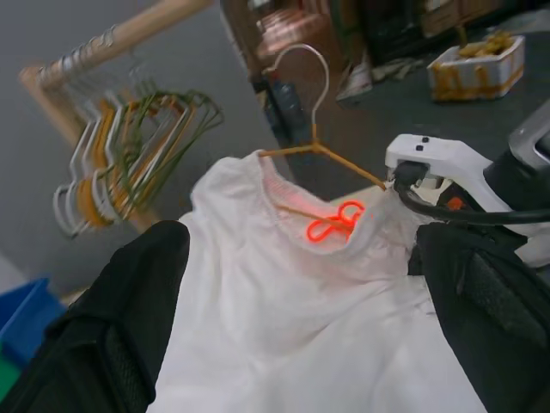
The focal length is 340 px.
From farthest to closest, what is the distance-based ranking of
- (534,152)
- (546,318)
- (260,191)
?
(260,191) → (534,152) → (546,318)

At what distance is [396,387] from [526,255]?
134 millimetres

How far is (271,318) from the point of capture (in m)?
0.35

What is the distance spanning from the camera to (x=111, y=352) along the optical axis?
0.199 ft

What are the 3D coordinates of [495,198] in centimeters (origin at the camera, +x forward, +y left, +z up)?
(21.5, -14.2, 0.6)

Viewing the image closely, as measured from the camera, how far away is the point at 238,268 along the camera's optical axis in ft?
1.27

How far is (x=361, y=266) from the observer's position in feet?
1.09

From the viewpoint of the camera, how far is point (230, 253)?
0.40 metres

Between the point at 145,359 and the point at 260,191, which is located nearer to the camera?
the point at 145,359

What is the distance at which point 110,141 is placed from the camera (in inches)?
16.44

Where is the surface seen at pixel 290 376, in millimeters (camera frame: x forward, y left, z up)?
(296, -14, -148)

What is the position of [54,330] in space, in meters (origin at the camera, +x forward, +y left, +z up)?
(0.060, 0.040, -0.022)

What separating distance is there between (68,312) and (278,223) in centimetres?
32.1

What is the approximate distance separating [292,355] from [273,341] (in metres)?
0.03

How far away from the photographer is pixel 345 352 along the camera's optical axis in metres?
0.29

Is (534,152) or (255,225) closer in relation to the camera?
(534,152)

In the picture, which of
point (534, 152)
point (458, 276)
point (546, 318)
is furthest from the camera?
point (534, 152)

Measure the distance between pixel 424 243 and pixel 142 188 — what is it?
0.39 m

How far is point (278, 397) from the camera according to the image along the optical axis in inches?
11.20

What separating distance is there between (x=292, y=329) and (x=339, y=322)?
47 millimetres

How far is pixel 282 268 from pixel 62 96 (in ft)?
1.21

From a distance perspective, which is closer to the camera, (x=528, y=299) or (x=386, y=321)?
(x=528, y=299)

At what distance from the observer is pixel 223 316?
0.37 meters
